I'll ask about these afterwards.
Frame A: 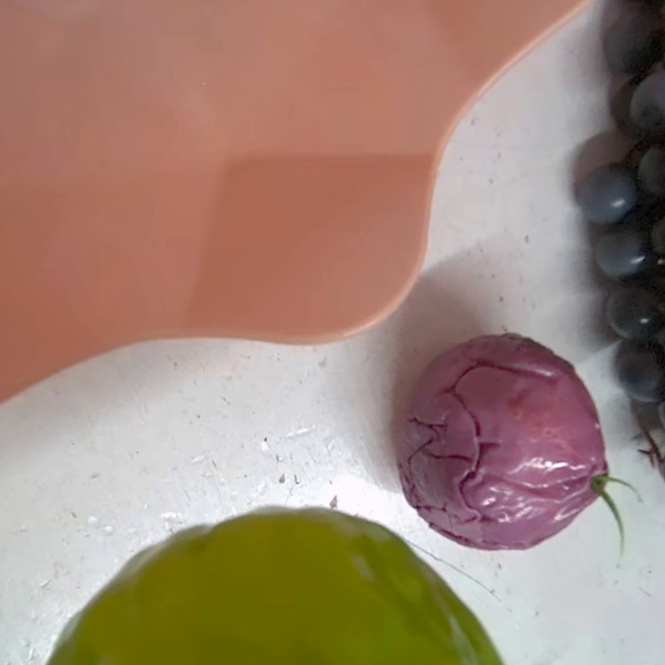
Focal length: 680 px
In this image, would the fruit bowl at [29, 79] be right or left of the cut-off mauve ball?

Left.

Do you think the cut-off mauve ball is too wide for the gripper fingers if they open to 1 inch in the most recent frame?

Yes.

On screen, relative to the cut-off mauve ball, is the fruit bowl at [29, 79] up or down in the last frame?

Up.

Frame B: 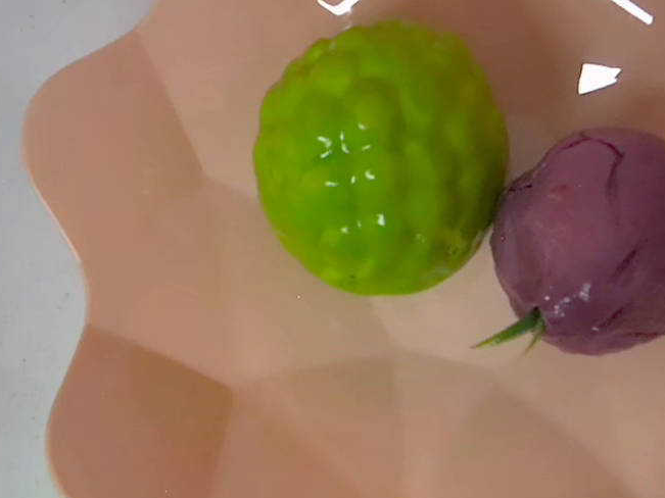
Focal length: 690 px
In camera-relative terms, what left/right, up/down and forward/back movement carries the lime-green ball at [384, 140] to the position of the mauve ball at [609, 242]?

Right 2.1 inches, then down 0.9 inches, then back 0.3 inches.

